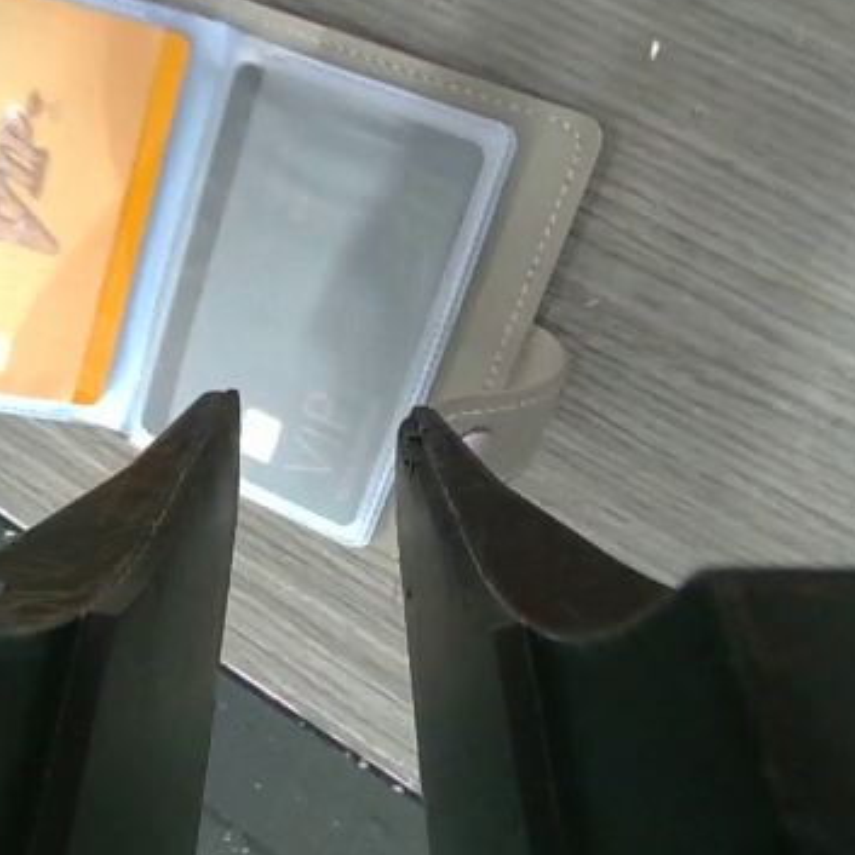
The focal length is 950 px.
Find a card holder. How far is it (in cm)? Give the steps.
Location: (335, 313)
Edges: (128, 434), (273, 13)
Size in pixels = √((273 - 128)² + (434 - 13)²) = 445 px
Physical size ≈ 10.1 cm
Distance from the camera = focal length · physical size / size in pixels = 950 · 10.1 / 445 = 21.6 cm
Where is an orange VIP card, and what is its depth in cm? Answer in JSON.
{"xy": [27, 112], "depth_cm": 18.3}
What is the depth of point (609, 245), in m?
0.18
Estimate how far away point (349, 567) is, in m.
0.22
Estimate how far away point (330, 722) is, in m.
0.23
